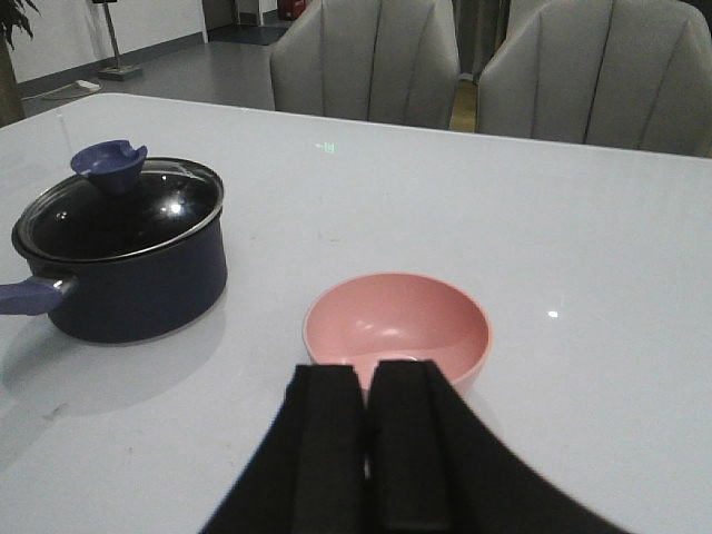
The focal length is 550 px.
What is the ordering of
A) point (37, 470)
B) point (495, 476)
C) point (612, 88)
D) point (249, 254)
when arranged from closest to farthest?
1. point (495, 476)
2. point (37, 470)
3. point (249, 254)
4. point (612, 88)

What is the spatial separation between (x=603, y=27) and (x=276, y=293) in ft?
3.448

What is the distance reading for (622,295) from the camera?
0.516 meters

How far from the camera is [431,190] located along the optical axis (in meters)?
0.714

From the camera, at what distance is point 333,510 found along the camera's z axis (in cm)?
7.3

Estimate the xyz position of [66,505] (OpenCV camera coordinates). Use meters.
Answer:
(-0.175, 0.154, 0.337)

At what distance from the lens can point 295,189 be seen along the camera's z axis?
721 mm

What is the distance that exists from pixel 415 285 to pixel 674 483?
0.712ft

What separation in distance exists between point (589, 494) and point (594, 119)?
107.7 cm

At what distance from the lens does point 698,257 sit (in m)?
0.571

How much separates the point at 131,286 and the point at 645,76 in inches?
44.86

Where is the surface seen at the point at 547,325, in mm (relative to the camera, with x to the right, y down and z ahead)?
(170, 62, 480)

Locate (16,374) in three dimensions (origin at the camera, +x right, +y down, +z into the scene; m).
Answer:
(-0.265, 0.095, 0.435)

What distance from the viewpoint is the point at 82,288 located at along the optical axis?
1.374 ft

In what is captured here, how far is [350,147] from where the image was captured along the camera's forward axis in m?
0.853

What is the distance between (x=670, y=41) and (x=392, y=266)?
0.934 meters

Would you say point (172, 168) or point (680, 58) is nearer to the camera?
point (172, 168)

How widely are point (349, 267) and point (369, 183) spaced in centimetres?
21.1

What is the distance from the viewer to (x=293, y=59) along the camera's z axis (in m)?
1.386

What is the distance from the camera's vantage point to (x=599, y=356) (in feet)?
1.463

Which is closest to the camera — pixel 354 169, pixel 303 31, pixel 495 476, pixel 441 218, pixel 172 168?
pixel 495 476

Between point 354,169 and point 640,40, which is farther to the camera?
point 640,40

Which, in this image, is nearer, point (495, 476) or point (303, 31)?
point (495, 476)
